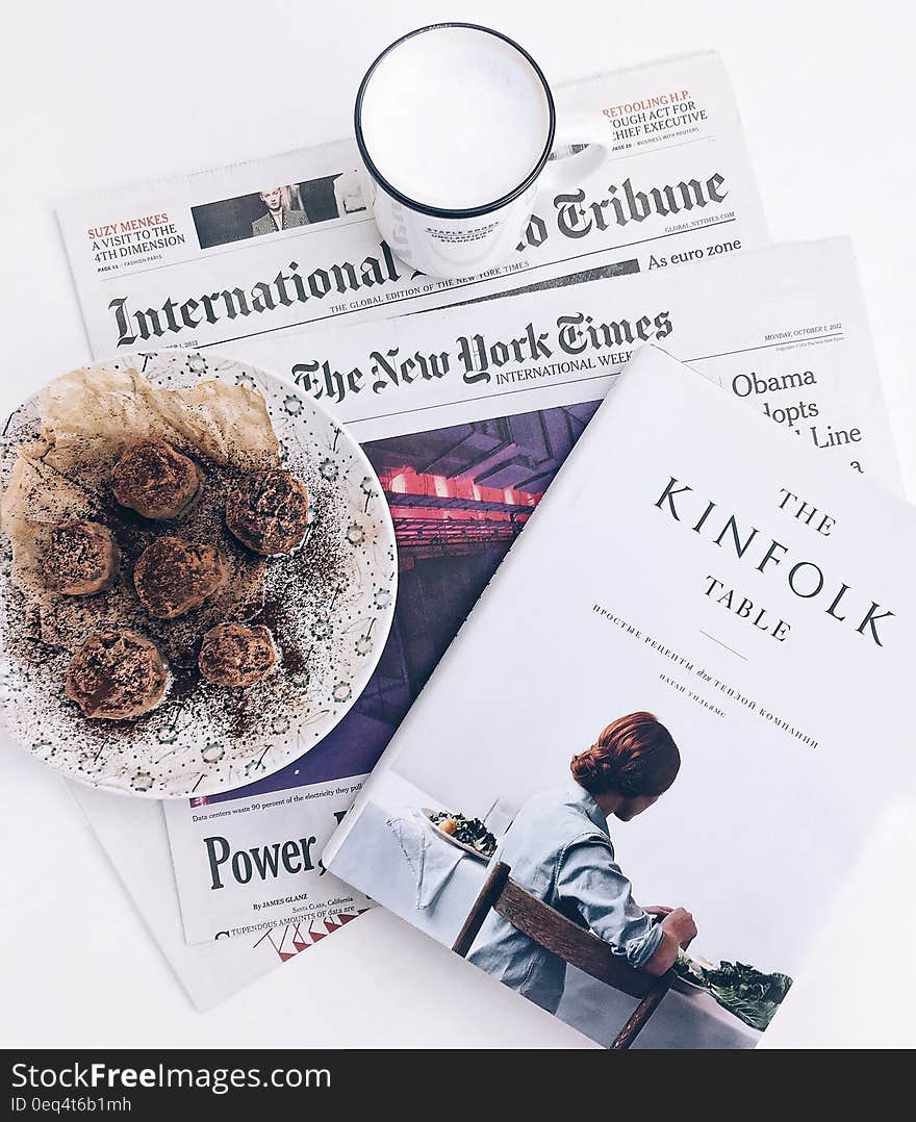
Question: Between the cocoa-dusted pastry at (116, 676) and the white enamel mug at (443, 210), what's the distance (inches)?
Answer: 9.8

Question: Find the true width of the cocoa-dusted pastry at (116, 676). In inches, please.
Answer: 1.7

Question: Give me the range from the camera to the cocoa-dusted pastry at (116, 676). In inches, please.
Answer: 23.3

